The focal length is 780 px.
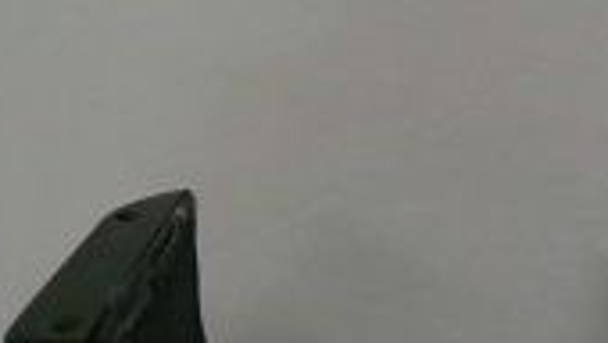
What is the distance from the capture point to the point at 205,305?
12.0 cm

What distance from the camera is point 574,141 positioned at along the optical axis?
12.2 centimetres

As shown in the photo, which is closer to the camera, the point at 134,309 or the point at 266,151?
the point at 134,309

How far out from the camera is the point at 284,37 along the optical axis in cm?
14.1

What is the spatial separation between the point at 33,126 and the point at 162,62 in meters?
0.025

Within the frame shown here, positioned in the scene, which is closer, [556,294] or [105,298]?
[105,298]

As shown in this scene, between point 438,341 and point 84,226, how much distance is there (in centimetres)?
6.0

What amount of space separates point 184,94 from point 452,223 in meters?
0.053

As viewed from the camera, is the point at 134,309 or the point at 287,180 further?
the point at 287,180

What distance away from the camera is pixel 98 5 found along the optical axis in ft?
0.500

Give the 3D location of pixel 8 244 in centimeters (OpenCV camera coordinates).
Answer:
(-4.8, 1.2, 13.1)

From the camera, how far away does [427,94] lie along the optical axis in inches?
5.15

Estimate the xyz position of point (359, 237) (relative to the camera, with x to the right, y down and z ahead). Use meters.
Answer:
(0.009, 0.010, 0.121)

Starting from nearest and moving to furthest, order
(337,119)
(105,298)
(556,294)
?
(105,298)
(556,294)
(337,119)

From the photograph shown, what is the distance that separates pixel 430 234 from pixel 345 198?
0.049ft

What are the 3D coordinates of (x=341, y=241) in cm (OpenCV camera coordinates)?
(0.6, 1.1, 12.1)

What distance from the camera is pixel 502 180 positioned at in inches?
4.77

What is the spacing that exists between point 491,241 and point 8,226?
79 mm

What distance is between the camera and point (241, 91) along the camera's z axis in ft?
0.451

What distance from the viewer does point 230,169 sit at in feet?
0.427

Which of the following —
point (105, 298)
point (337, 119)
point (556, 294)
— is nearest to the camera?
point (105, 298)

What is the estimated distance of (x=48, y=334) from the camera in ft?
0.220
